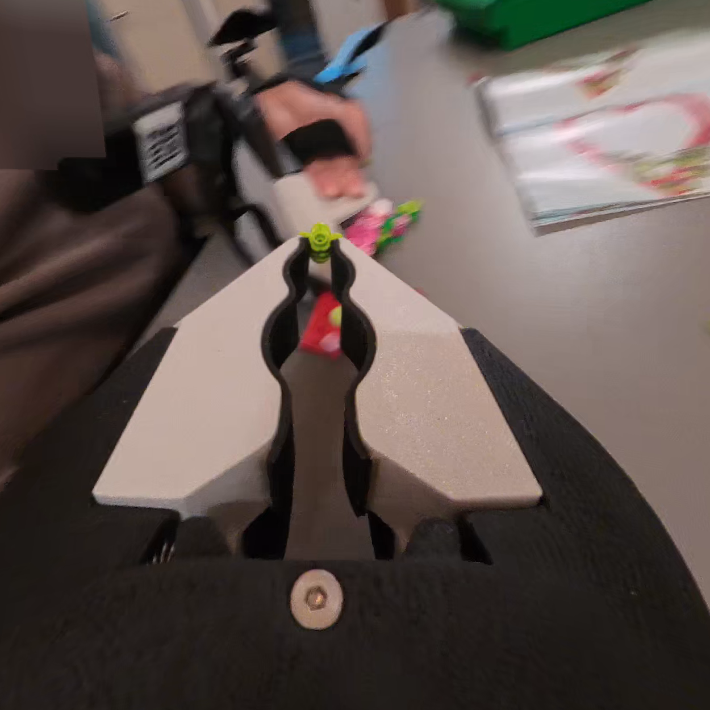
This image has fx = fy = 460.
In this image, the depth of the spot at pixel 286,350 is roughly 4 inches.
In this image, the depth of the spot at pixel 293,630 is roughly 2 inches.
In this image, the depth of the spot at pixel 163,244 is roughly 13 inches.
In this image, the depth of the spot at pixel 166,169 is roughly 10 inches.
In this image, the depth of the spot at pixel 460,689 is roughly 2 inches.
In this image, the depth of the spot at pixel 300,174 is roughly 8 inches.
